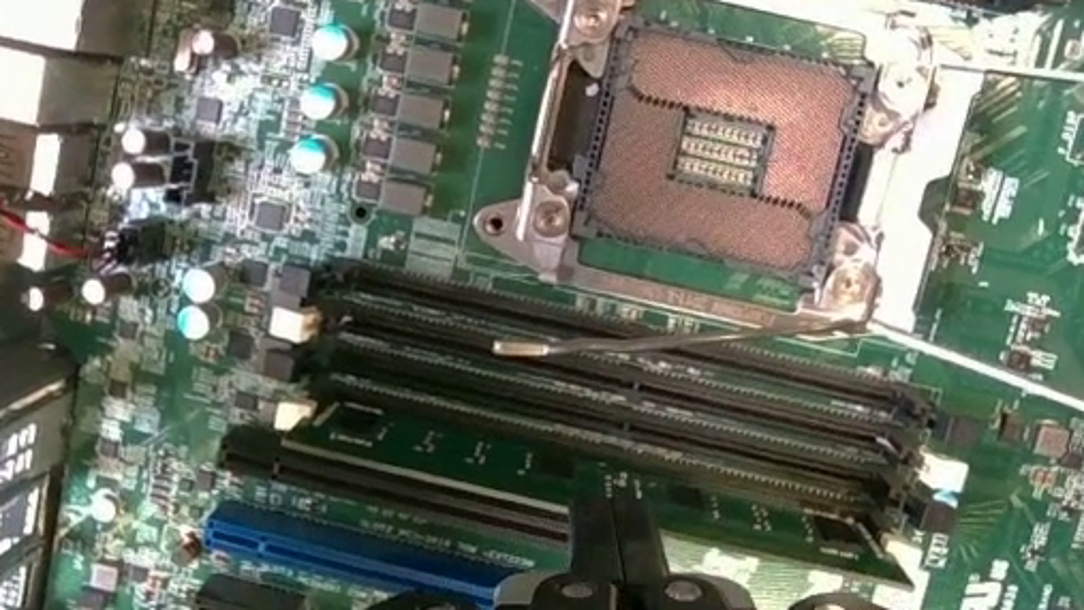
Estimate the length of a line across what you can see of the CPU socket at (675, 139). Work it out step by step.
Physical size ~ 8.7 cm
Edge pixels: (539, 110), (920, 192)
Size in pixels = sqrt((920 - 539)**2 + (192 - 110)**2) = 390 px
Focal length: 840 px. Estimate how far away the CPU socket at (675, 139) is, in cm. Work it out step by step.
Distance from the camera = focal length * physical size / size in pixels = 840 * 8.7 / 390 = 18.7 cm
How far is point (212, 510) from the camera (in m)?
0.21
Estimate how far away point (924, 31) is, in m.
0.19
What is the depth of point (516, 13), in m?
0.20
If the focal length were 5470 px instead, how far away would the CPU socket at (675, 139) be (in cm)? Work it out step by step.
Distance from the camera = focal length * physical size / size in pixels = 5470 * 8.7 / 390 = 122.0 cm
